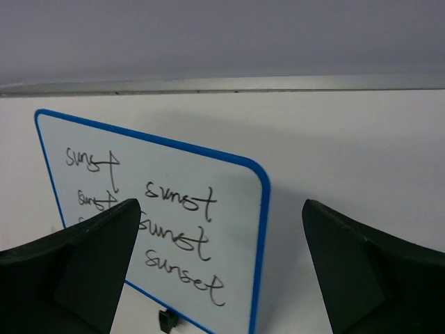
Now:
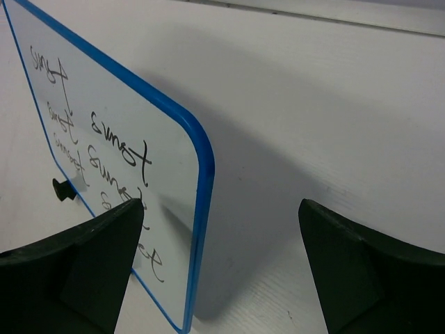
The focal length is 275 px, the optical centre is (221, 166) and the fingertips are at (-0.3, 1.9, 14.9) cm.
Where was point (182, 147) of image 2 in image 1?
[247, 180]
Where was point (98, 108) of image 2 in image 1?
[157, 177]
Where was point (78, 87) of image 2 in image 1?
[133, 167]
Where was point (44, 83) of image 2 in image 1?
[79, 174]
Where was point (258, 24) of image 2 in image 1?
[227, 101]
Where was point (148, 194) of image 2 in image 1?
[211, 228]
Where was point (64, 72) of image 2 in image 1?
[115, 159]
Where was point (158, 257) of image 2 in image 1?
[219, 282]
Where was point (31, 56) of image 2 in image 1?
[66, 155]
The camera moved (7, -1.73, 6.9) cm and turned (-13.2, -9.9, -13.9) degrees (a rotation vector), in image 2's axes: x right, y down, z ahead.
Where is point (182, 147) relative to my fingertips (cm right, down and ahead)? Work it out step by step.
In image 1: (247, 180)
Lens distortion: small
With the camera's turn undone = (247, 180) rotated by (13.2, 9.9, 13.9) degrees = (300, 128)
Shift in x = 300 − 182 = 118 px
Pixels from centre = 300 − 221 = 79 px
Depth = (focal length × move right − pixels from centre × move ahead) / shift = (275 × 7 − 79 × 6.9) / 118 = (1925 − 545.1) / 118 = 1379.9 / 118 = 11.7 cm
Right of the camera = (x − centre x) × depth / focal length = (182 − 221) × 11.7 / 275 = -1.7 cm
Down from the camera = (y − centre y) × depth / focal length = (147 − 166) × 11.7 / 275 = -0.8 cm
Offset = (right, down, depth) − fingertips = (-1.7, -0.8, 11.7) − (-0.3, 1.9, 14.9) = (-1.4, -2.7, -3.2) cm
Is that point where the fingertips would close? no
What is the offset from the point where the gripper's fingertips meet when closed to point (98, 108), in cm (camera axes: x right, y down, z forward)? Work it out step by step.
In image 1: (157, 177)
Lens distortion: small
With the camera's turn undone = (157, 177) rotated by (13.2, 9.9, 13.9) degrees = (211, 104)
Shift in x = 211 − 98 = 113 px
Pixels from centre = 211 − 221 = -10 px
Depth = (focal length × move right − pixels from centre × move ahead) / shift = (275 × 7 − (-10) × 6.9) / 113 = (1925 − (-69)) / 113 = 1994 / 113 = 17.6 cm
Right of the camera = (x − centre x) × depth / focal length = (98 − 221) × 17.6 / 275 = -7.9 cm
Down from the camera = (y − centre y) × depth / focal length = (108 − 166) × 17.6 / 275 = -3.7 cm
Offset = (right, down, depth) − fingertips = (-7.9, -3.7, 17.6) − (-0.3, 1.9, 14.9) = (-7.6, -5.6, 2.7) cm
Is that point where the fingertips would close? no
